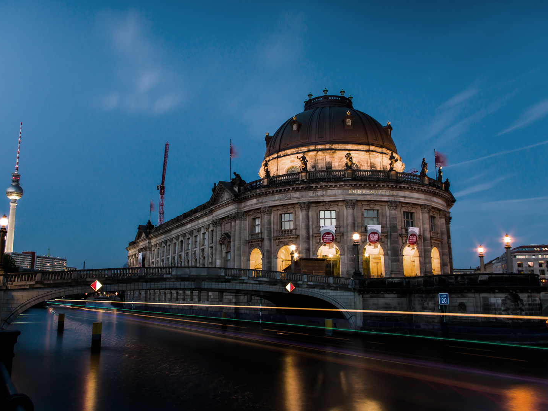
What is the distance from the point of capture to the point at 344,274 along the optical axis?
50321mm

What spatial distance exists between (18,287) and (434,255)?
45356 mm

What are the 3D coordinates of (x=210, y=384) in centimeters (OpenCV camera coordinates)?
(-233, 653, 1657)

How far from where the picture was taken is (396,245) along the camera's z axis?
51.0m

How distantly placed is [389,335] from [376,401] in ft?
86.2

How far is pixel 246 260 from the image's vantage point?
58705 mm

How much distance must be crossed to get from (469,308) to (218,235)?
37.9 metres

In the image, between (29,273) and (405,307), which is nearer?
(29,273)

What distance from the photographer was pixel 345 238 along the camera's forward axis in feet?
169

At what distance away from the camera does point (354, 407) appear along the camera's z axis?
42.8 ft

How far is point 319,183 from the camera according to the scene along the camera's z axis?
173 feet

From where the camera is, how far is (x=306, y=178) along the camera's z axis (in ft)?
178

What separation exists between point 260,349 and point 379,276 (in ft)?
93.6

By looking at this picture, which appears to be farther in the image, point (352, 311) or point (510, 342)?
point (352, 311)

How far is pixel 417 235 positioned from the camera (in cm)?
5218

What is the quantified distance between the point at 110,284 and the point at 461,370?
2378 cm

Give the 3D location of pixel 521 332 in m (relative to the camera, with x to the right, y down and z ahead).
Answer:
(18.24, 9.35, 34.00)

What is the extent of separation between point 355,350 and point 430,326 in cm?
1403

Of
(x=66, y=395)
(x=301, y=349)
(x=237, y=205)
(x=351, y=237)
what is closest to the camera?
(x=66, y=395)

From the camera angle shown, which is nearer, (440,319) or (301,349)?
(301,349)

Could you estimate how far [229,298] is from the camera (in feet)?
200

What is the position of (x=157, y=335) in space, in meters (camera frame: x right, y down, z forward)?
(-8.88, 9.93, 34.52)

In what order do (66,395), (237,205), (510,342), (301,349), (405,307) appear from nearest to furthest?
(66,395), (301,349), (510,342), (405,307), (237,205)
